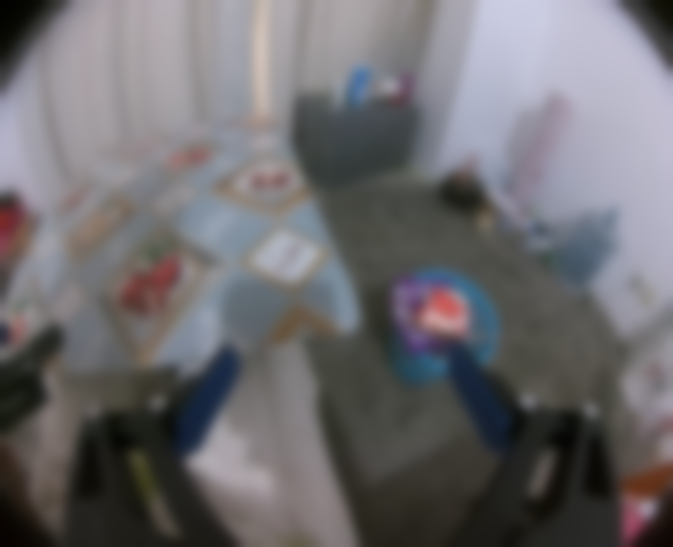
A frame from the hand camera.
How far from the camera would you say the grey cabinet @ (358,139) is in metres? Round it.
0.95 meters
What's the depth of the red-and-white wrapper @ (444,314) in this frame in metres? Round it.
0.50 meters
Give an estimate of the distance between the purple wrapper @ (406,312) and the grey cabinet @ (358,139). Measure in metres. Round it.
0.78 meters
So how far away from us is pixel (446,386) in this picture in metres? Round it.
0.59 meters
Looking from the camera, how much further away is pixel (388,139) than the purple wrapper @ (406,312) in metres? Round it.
0.55 meters
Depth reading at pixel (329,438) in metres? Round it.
0.49 meters
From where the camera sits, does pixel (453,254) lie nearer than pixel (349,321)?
No
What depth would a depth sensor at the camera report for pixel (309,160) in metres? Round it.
1.03 meters
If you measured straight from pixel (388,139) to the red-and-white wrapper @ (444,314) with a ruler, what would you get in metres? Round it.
0.88 meters
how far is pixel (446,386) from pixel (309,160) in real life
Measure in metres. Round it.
0.99 meters
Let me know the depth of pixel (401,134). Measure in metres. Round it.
1.06 meters
